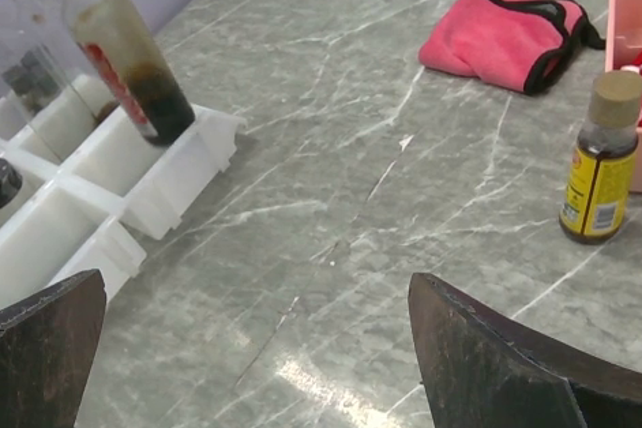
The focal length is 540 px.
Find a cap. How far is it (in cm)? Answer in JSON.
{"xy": [618, 92], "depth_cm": 33.2}
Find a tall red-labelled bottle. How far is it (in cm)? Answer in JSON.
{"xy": [105, 23], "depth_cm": 47.0}
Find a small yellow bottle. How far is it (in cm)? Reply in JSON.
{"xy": [603, 166], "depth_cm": 36.9}
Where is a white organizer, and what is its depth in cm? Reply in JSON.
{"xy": [117, 180], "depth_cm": 64.3}
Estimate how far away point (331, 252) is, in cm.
51.3
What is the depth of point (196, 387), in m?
0.473
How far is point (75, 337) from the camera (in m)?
0.128
